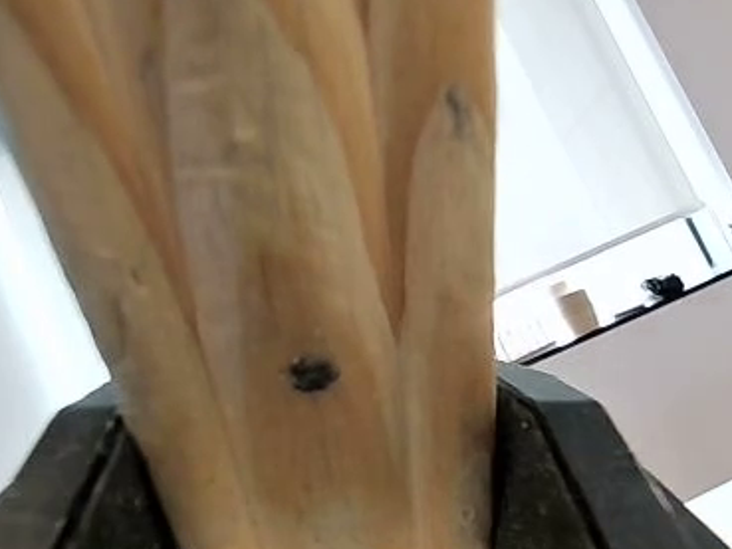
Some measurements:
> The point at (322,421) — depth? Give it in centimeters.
6.6cm
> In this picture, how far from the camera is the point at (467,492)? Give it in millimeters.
74mm
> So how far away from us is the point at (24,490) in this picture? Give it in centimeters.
5.7cm
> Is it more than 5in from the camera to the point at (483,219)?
Nope
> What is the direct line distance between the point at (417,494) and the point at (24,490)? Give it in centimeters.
4.4cm
